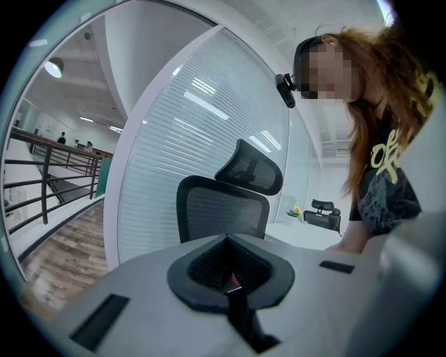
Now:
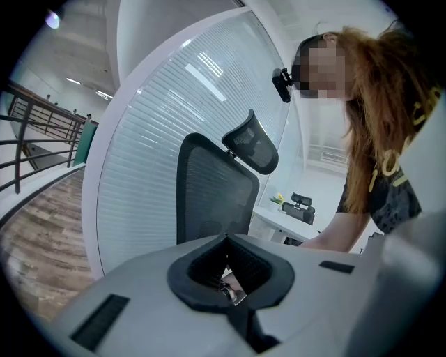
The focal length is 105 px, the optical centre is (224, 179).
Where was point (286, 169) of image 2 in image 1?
[302, 173]
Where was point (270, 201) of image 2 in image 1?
[287, 215]
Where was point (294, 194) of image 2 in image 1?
[314, 201]
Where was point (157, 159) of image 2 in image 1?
[164, 200]
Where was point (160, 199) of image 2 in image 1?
[172, 234]
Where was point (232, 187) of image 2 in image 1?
[239, 214]
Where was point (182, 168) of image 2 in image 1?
[183, 210]
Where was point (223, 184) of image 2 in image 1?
[228, 213]
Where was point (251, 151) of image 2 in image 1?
[251, 177]
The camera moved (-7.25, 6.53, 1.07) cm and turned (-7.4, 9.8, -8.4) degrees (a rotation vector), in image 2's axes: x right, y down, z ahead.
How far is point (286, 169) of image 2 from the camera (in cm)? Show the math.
Match in image 1: (302, 173)
Lens distortion: too large to triangulate
Depth by eye ≈ 143.2 cm
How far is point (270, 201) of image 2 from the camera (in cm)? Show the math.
Match in image 1: (287, 215)
Lens distortion: too large to triangulate
Depth by eye ≈ 98.8 cm
